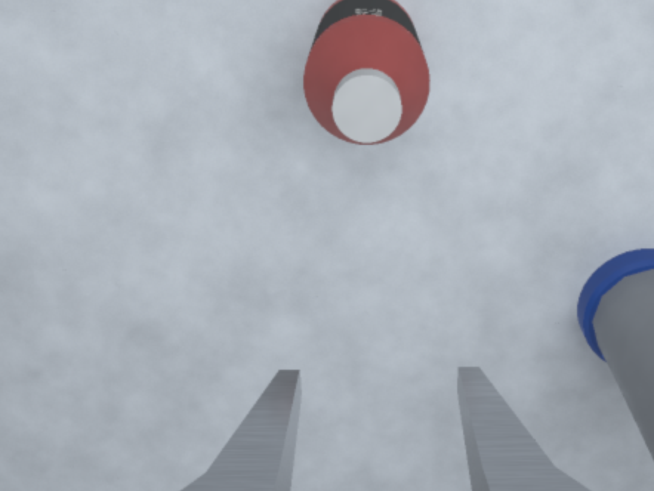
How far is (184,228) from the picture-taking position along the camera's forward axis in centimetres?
52.5

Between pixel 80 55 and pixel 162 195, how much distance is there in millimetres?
101

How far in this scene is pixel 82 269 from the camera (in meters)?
0.54

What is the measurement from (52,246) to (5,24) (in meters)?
0.15

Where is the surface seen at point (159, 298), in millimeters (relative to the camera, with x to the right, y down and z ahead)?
(-118, 37, 549)

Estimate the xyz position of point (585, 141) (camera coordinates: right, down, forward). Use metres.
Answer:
(0.168, -0.068, 0.485)

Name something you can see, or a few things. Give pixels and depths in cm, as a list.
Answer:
- bottle [366,70]: 33.1 cm

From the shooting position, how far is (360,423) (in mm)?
590

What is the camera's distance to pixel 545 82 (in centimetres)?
47.0

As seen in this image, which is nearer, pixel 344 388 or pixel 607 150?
pixel 607 150

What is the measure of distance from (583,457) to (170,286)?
0.35 m

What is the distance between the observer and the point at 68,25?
470 mm

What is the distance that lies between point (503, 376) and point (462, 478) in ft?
0.33

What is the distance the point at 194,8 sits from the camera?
18.18 inches

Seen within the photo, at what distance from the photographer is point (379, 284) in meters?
0.54

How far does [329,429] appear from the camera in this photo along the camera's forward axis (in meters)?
0.59
